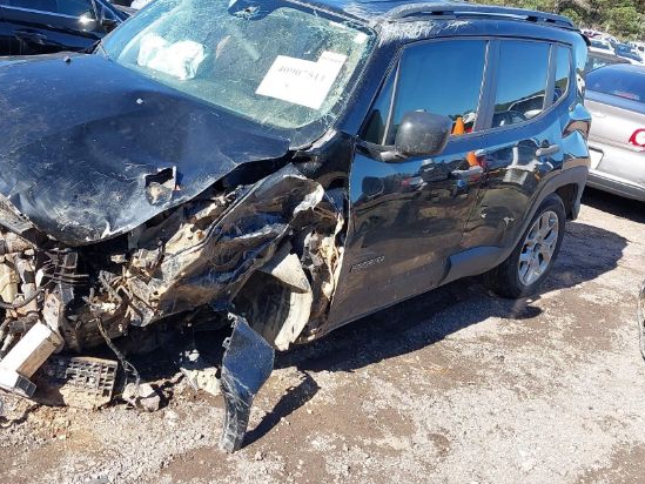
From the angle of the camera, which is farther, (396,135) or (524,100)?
(524,100)

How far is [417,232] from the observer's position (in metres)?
4.49

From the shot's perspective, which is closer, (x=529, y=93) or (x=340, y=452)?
(x=340, y=452)

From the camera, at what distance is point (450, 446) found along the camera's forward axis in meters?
4.14

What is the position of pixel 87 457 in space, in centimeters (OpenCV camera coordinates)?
(-100, 92, 328)

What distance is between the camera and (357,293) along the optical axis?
13.8 feet

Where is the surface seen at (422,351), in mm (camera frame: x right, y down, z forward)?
(635, 703, 5094)

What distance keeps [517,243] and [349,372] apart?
197 cm

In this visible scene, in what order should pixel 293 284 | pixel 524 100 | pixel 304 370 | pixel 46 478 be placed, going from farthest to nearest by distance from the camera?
pixel 524 100 → pixel 304 370 → pixel 293 284 → pixel 46 478

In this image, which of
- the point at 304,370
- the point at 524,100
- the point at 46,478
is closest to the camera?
the point at 46,478

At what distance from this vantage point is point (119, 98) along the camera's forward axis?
3723 millimetres

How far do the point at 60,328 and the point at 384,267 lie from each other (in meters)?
1.83

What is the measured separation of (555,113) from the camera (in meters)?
5.86

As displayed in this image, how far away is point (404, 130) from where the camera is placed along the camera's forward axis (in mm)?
3853

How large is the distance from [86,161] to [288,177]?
0.89 metres

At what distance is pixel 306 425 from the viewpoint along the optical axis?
12.9ft

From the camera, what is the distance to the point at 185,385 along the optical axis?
3.92 meters

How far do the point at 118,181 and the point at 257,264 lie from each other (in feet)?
2.48

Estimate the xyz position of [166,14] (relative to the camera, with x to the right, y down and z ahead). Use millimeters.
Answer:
(-971, -1415, 4739)

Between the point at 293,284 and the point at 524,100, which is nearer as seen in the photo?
the point at 293,284

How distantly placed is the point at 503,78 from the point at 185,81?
6.95 ft

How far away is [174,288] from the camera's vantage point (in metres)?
3.22

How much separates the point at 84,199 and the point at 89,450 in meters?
1.10
